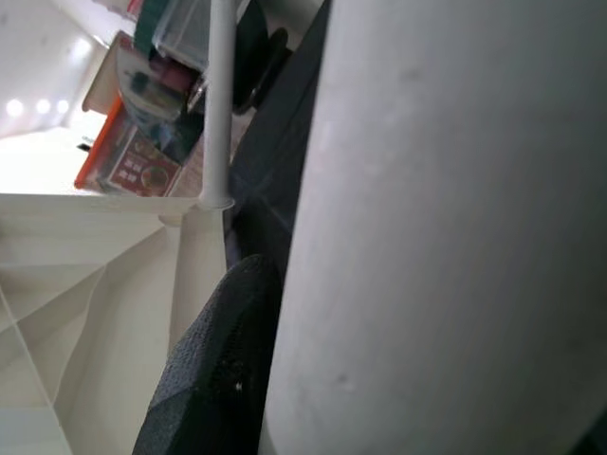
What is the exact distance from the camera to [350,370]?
0.197 ft

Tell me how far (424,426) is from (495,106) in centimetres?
4.9

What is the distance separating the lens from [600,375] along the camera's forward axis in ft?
0.188

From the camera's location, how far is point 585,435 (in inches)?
2.57

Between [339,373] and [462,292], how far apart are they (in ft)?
0.076

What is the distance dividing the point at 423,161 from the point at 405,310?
21 mm

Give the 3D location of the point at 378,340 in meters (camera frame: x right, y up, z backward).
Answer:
(0.011, -0.018, -0.057)

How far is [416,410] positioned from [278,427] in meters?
0.022

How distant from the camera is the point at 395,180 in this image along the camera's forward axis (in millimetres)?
51

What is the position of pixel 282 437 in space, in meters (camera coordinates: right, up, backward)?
(-0.003, -0.035, -0.062)

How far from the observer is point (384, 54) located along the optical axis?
0.166 feet

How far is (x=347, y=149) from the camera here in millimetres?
54

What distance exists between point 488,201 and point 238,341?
1.79 inches

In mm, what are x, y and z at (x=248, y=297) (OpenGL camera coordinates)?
(-10, -14, -75)

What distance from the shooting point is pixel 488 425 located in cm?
6.1

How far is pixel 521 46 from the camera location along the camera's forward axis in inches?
1.82

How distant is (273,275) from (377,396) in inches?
1.38

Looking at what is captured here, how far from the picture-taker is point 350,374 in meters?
0.060
